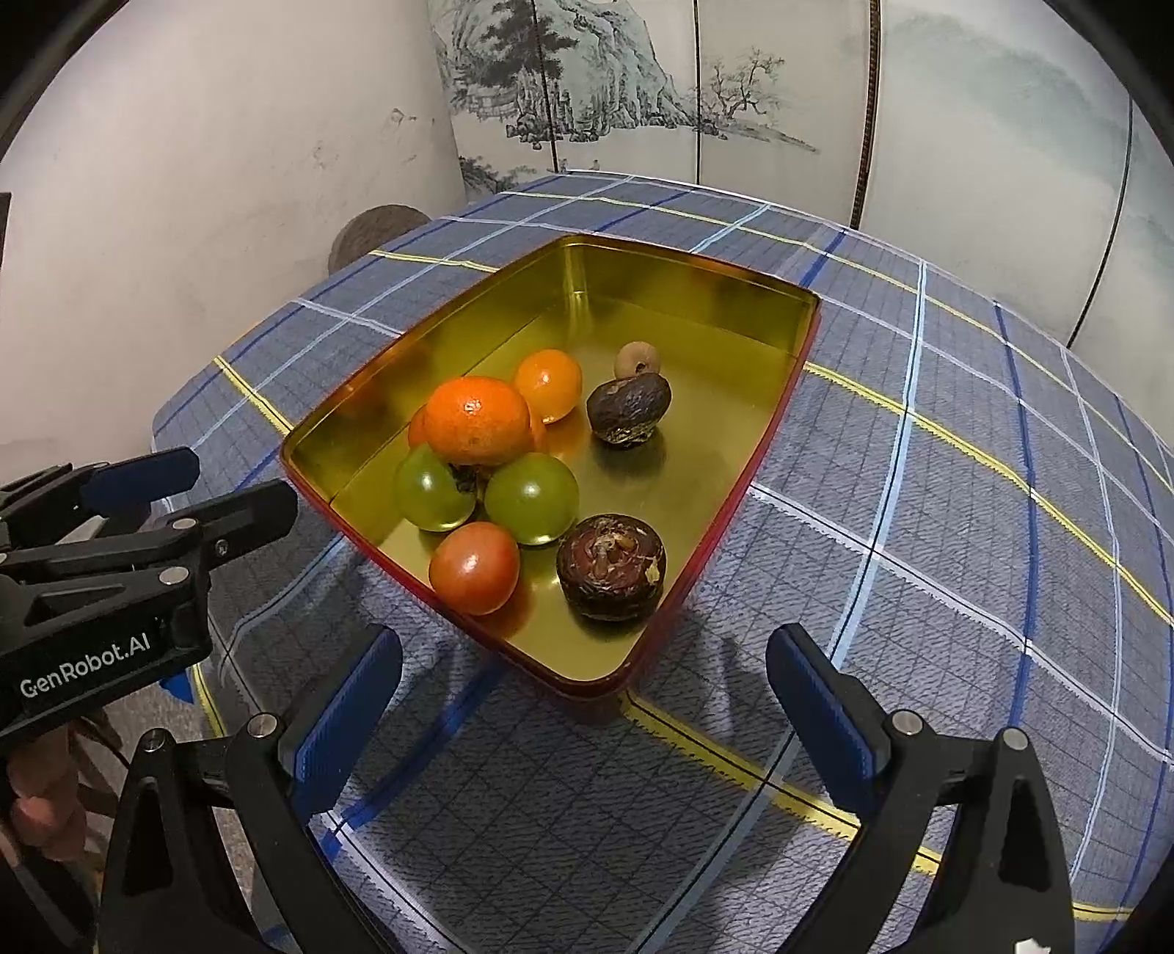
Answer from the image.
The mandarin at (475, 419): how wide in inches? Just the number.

1.5

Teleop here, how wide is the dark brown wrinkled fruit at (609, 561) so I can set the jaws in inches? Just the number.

1.5

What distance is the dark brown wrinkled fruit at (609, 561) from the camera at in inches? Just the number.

5.9

